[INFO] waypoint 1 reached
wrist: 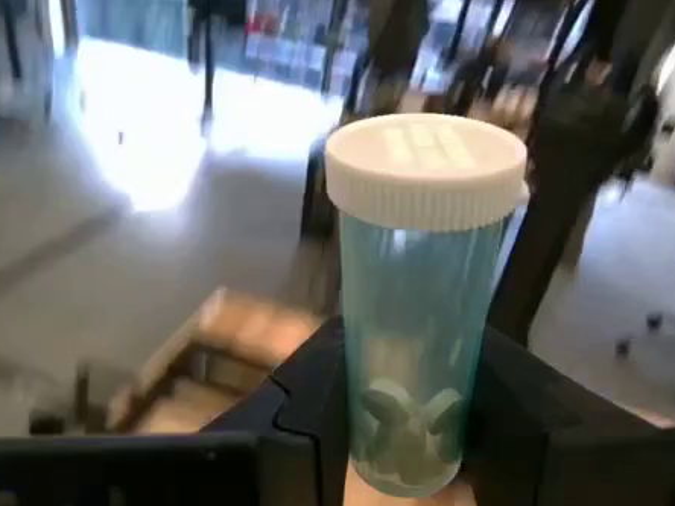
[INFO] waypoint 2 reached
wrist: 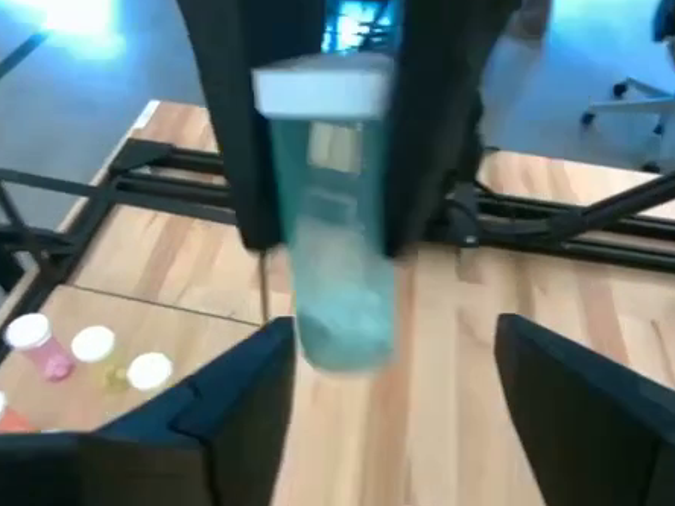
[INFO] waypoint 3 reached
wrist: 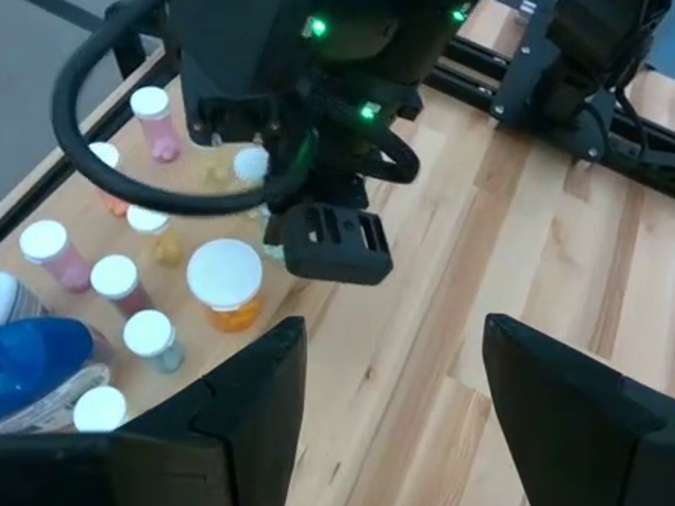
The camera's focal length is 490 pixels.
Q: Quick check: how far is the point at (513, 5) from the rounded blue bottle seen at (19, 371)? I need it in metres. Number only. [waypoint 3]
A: 0.66
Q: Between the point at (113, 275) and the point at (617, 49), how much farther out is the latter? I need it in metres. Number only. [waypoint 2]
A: 2.16
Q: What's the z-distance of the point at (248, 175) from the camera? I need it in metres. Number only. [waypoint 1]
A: 3.41
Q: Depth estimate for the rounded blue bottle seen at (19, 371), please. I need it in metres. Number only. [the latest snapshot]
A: 0.25
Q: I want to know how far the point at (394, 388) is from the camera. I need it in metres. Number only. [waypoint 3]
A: 0.40
